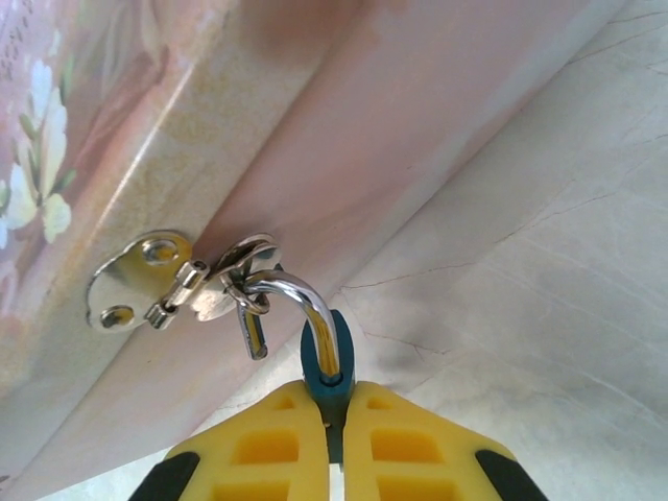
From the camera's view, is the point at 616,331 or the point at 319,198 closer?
the point at 319,198

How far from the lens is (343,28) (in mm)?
51

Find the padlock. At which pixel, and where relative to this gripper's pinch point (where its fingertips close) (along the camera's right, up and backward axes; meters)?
(327, 367), offset (-0.002, 0.012, 0.013)

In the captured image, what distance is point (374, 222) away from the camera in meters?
0.113

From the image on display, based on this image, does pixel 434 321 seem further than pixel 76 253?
Yes

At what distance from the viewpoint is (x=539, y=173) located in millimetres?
116

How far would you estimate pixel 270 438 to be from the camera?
7.2 centimetres

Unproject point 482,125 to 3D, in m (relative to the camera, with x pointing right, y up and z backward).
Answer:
(0.041, 0.034, -0.109)

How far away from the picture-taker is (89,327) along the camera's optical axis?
65 millimetres

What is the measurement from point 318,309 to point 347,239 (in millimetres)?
38

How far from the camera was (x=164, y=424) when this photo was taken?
0.139m

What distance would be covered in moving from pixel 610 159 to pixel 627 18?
0.039m

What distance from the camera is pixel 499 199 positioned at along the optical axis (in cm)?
12.1

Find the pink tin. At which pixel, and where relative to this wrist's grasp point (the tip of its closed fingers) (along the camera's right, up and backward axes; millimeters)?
(344,115), offset (1, 57, 28)

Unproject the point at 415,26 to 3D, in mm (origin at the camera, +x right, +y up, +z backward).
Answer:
(13, 33, -60)

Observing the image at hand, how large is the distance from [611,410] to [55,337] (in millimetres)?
123

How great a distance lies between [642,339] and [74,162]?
0.127 m

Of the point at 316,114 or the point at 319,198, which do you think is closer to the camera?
the point at 316,114

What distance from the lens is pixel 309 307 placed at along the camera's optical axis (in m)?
0.073
